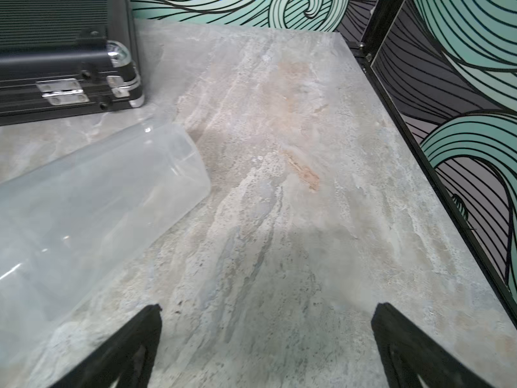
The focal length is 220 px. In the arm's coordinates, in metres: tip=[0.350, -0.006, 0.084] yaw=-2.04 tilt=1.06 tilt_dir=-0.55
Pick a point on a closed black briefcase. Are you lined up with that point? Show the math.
Closed black briefcase: pixel (31, 56)
Spot straight below the gripper: (247, 329)
Offset right in the picture ≈ -0.205 m
Offset up in the picture ≈ 0.185 m
Picture right, in the arm's axes = (cos(yaw), sin(yaw)) = (cos(-2.04), sin(-2.04)) = (-0.452, -0.892)
Picture up, in the arm's axes = (-sin(yaw), cos(yaw)) = (0.892, -0.452)
Move = offset right · picture right + offset up · picture up = -0.205 · (-0.452, -0.892) + 0.185 · (0.892, -0.452) = (0.258, 0.099) m
New position = tip + move = (0.350, -0.006) + (0.258, 0.099) = (0.608, 0.093) m
Length of the move = √(0.258² + 0.099²) = 0.276 m
Lined up (within 0.02 m)? 0.276 ≥ 0.02, so no
